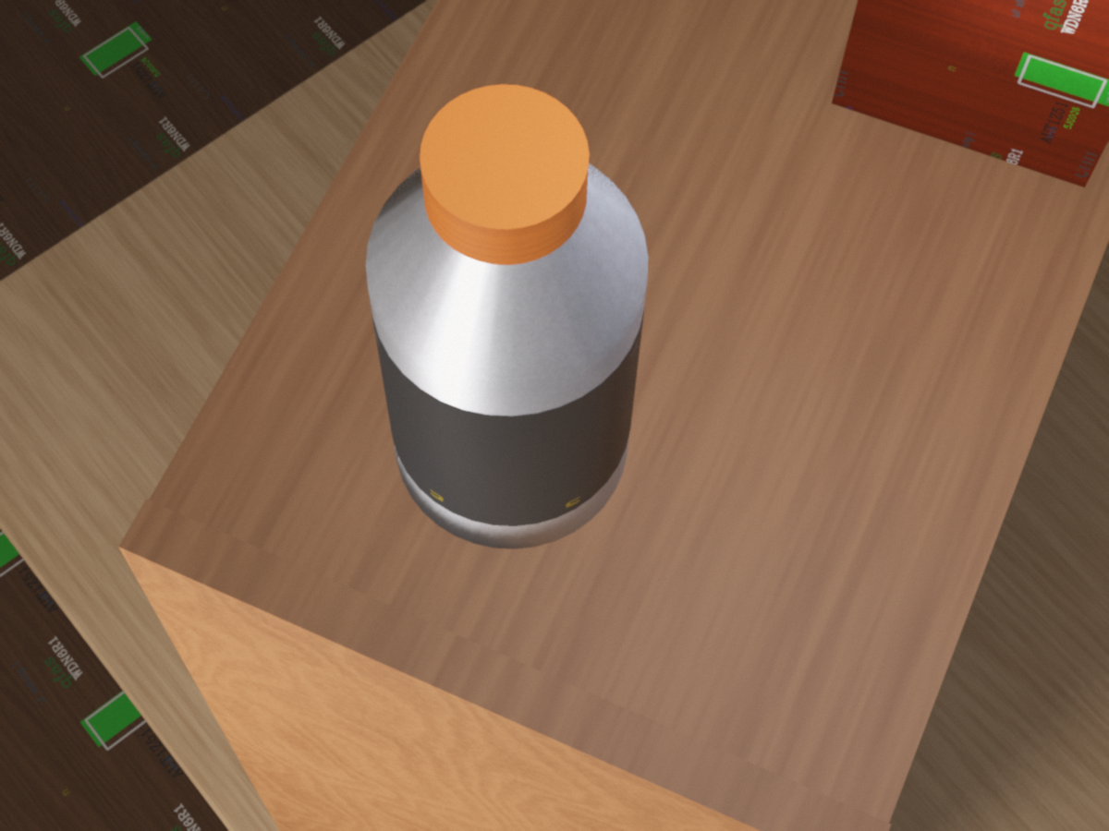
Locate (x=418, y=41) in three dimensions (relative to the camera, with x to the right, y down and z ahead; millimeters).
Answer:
(-36, -98, 501)

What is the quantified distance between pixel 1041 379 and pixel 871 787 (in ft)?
0.363

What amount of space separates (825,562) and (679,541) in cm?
3.4

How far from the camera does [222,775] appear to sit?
1017 millimetres

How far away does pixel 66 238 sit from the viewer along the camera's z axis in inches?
45.23

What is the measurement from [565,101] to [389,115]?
45 millimetres

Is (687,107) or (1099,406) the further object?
(1099,406)

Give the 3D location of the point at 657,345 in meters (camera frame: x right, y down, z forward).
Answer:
(0.025, -0.017, 0.466)

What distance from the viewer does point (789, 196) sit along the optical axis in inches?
19.03

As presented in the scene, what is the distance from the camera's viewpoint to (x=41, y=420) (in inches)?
43.30

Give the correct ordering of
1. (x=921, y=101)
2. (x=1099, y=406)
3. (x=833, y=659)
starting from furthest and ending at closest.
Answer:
(x=1099, y=406), (x=921, y=101), (x=833, y=659)

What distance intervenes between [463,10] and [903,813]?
633mm

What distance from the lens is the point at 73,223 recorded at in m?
2.226

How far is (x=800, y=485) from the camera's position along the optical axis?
0.451 metres

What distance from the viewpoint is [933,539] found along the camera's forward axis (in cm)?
44.6

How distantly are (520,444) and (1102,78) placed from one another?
0.168 metres

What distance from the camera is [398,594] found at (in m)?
0.439

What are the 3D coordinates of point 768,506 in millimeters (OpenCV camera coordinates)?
(50, 21, 449)

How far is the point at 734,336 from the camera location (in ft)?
1.532

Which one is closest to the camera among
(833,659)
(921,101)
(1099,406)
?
(833,659)

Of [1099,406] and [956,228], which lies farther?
[1099,406]

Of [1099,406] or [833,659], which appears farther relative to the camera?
[1099,406]

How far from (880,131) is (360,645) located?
0.188 meters
